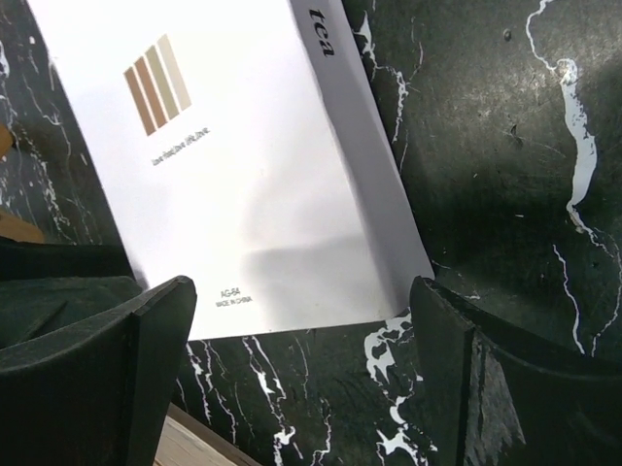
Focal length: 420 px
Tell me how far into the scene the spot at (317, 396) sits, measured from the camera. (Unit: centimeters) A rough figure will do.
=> 24 cm.
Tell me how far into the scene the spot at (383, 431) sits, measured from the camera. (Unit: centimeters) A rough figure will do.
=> 22 cm.
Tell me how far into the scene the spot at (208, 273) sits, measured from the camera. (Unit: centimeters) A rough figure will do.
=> 20 cm.
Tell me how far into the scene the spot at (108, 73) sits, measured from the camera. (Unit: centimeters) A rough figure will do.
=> 20 cm.
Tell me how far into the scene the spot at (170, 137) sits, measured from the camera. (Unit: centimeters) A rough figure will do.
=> 19 cm.
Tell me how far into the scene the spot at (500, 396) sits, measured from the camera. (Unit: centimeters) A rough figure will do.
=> 8 cm.
